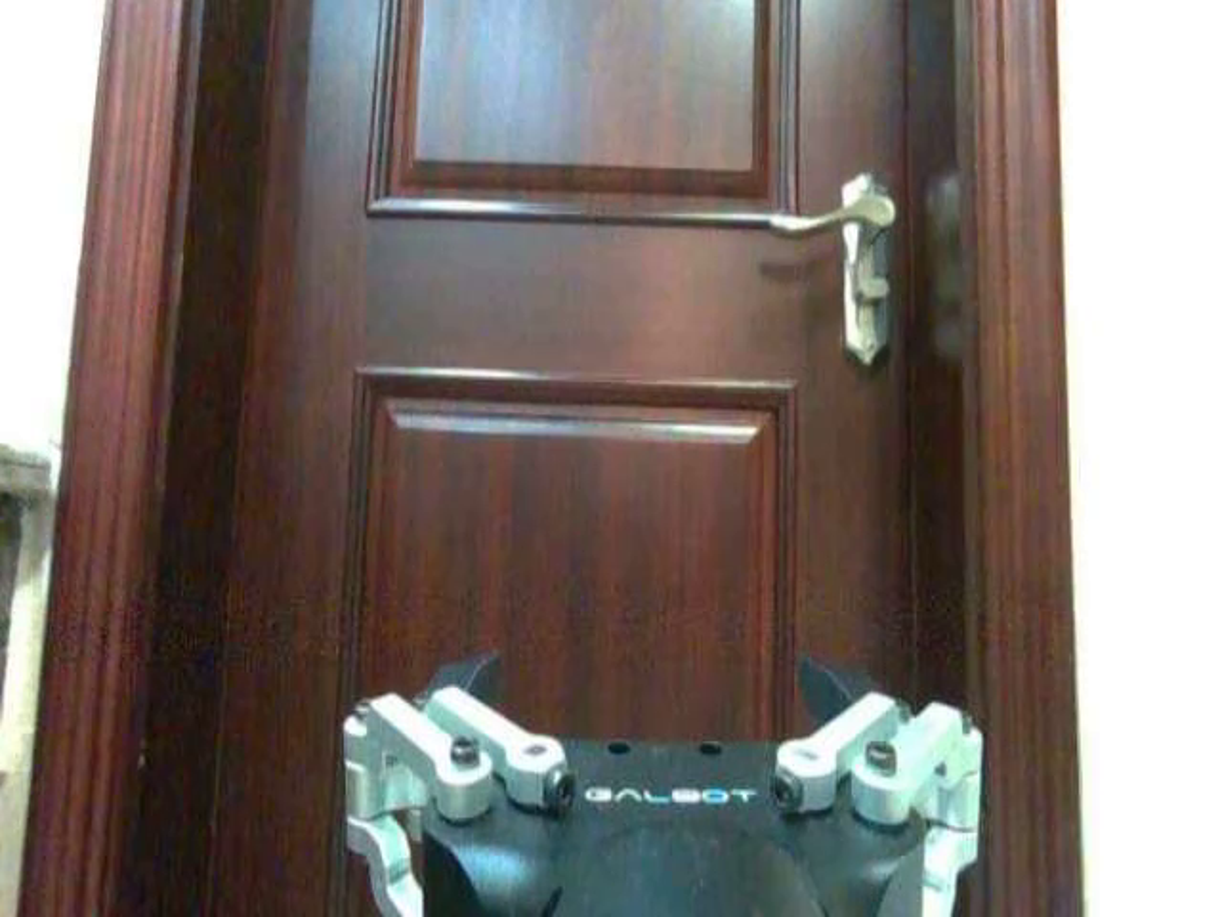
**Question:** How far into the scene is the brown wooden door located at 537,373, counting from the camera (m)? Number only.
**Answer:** 0.612

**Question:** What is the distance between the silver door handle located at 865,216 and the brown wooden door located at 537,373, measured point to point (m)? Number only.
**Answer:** 0.329

